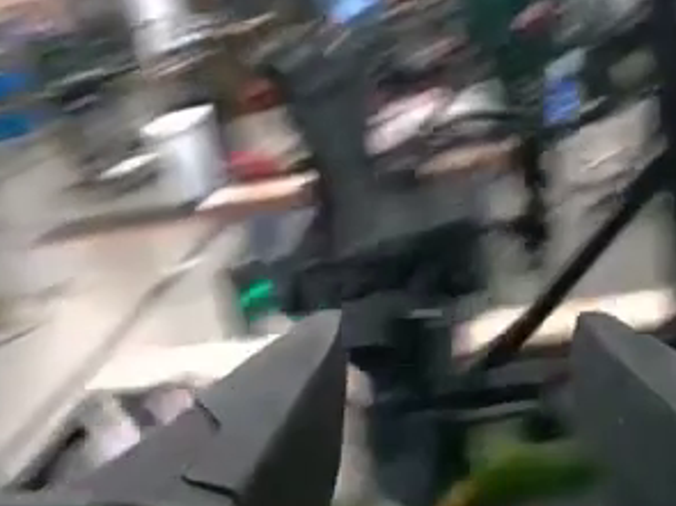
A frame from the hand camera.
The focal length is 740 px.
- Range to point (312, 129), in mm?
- Around 613 mm
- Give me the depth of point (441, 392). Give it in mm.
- Around 472 mm
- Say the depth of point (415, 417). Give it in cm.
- Around 46.5 cm
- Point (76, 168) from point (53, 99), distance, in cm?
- Around 50.9 cm
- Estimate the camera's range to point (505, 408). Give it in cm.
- Around 77.2 cm
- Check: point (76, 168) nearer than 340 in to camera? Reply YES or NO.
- YES
